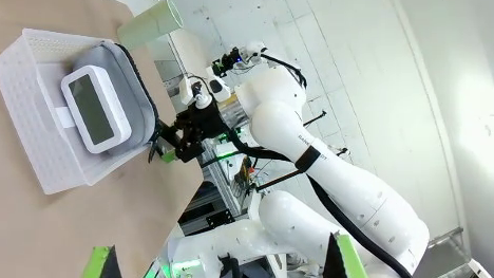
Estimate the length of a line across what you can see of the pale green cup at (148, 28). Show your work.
Real span: about 7.7 cm
Opposite edges: (141, 13), (154, 40)
Span in pixels = sqrt((154 - 141)^2 + (40 - 13)^2) = 30 px
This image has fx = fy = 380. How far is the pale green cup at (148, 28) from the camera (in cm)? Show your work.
Depth = focal length * real span / span in pixels = 380 * 7.7 / 30 = 97.5 cm
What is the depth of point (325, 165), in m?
0.697
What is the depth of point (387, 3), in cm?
304.8
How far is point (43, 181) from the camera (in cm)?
47.3
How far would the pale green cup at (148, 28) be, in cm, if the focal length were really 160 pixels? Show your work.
Depth = focal length * real span / span in pixels = 160 * 7.7 / 30 = 41.1 cm
